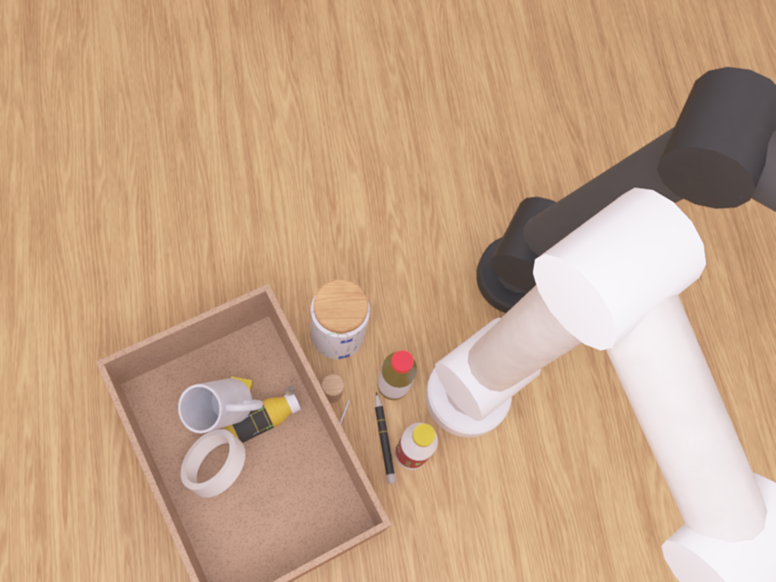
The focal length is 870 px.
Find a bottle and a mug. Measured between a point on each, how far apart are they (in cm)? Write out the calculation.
Bottle: pixel (264, 417), depth ≈ 125.9 cm
Mug: pixel (206, 408), depth ≈ 123.9 cm
Gap across the image ≈ 8.2 cm
Depth gap = 125.9 − 123.9 = 2.0 cm
Total distance = √(gap across the image² + depth gap²) = √(8.2² + 2.0²) = 8.4 cm
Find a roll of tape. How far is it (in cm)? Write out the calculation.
Position in the image: (199, 455)
Edge pixels: (193, 491), (233, 435)
Span in the image = √((233 − 193)² + (491 − 435)²) = 69 px
Actual span ≈ 9.1 cm
Distance from the camera = focal length × actual span / span in the image = 870 × 9.1 / 69 = 114.7 cm
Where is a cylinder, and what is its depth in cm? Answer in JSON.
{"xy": [333, 387], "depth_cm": 127.5}
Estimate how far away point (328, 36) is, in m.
1.544
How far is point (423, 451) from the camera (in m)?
1.184
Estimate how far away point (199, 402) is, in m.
1.223
